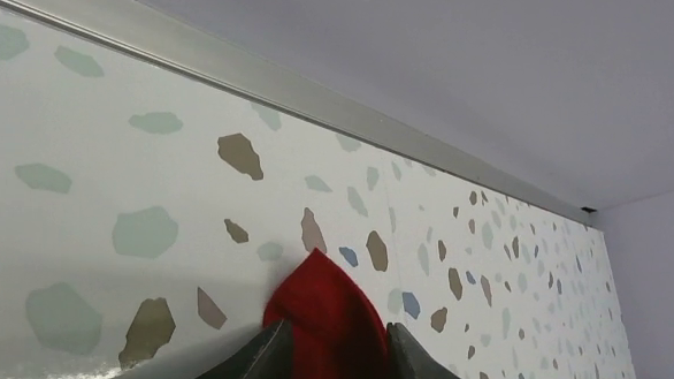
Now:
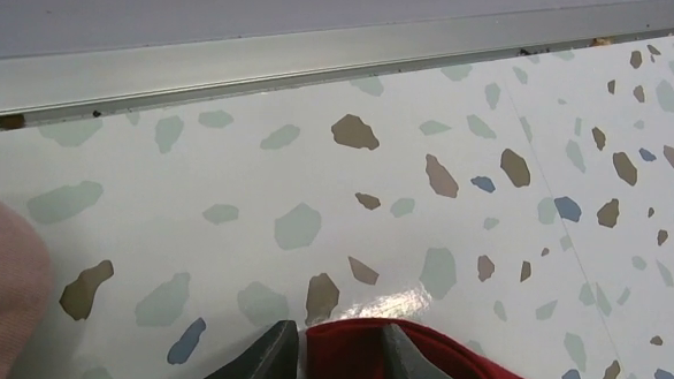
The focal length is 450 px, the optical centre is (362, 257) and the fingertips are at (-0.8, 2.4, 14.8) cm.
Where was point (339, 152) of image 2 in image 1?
[219, 168]
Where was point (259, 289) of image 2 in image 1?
[66, 295]
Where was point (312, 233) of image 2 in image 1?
[162, 245]
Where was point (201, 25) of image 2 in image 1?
out of view
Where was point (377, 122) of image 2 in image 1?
[267, 155]
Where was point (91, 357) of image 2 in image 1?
out of view
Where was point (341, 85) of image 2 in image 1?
[240, 102]
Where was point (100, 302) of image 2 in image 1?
out of view
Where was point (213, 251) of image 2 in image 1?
[12, 223]
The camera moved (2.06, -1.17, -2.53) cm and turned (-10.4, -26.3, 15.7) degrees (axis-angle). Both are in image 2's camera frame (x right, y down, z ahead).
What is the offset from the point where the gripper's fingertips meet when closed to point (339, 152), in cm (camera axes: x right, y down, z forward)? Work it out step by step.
Same point in image 1: (219, 168)
Lens distortion: small
Corrected for the turn = (219, 168) rotated by (10.4, 26.3, -15.7) degrees = (397, 100)
Parallax in x = 397 - 339 = 58 px
Pixels from centre = 397 - 362 = 35 px
Depth = (focal length × move right - pixels from centre × move ahead) / parallax = (450 × 2.06 - 35 × (-2.53)) / 58 = (927 - (-88.55)) / 58 = 1015.55 / 58 = 17.5 cm
Right of the camera = (x - centre x) × depth / focal length = (339 - 362) × 17.5 / 450 = -0.9 cm
Down from the camera = (y - centre y) × depth / focal length = (152 - 257) × 17.5 / 450 = -4.1 cm
From the fingertips = (right, down, depth) - fingertips = (-0.9, -4.1, 17.5) - (-0.8, 2.4, 14.8) = (-0.1, -6.5, 2.7) cm
If I closed now, would that point be between the fingertips? no
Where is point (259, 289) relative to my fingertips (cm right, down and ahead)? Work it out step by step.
Same point in image 1: (66, 295)
Lens distortion: small
Corrected for the turn = (66, 295) rotated by (10.4, 26.3, -15.7) degrees = (313, 254)
Parallax in x = 313 - 259 = 54 px
Pixels from centre = 313 - 362 = -49 px
Depth = (focal length × move right - pixels from centre × move ahead) / parallax = (450 × 2.06 - (-49) × (-2.53)) / 54 = (927 - 123.97) / 54 = 803.03 / 54 = 14.9 cm
Right of the camera = (x - centre x) × depth / focal length = (259 - 362) × 14.9 / 450 = -3.4 cm
Down from the camera = (y - centre y) × depth / focal length = (289 - 257) × 14.9 / 450 = 1.1 cm
From the fingertips = (right, down, depth) - fingertips = (-3.4, 1.1, 14.9) - (-0.8, 2.4, 14.8) = (-2.6, -1.3, 0.1) cm
If I closed now, would that point be between the fingertips? maybe
